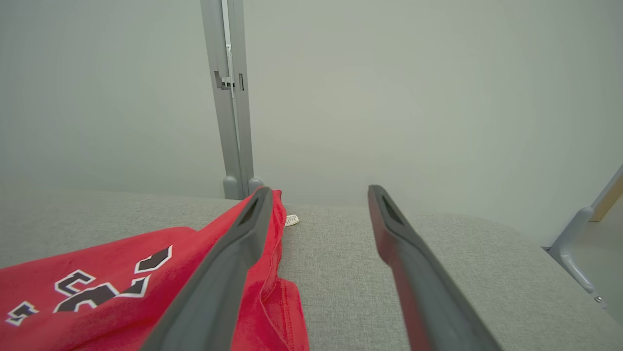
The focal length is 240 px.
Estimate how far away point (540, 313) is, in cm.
23.2
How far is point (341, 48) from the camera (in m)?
0.48
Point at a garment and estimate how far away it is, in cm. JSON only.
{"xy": [97, 272], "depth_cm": 20.8}
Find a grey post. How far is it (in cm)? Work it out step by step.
Position in the image: (229, 97)
Endpoints: (214, 100), (248, 96)
Span in pixels = sqrt((248 - 214)^2 + (100 - 96)^2) = 34 px
Actual span ≈ 8.0 cm
Distance = focal length * actual span / span in pixels = 240 * 8.0 / 34 = 56.5 cm
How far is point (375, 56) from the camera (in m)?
0.48
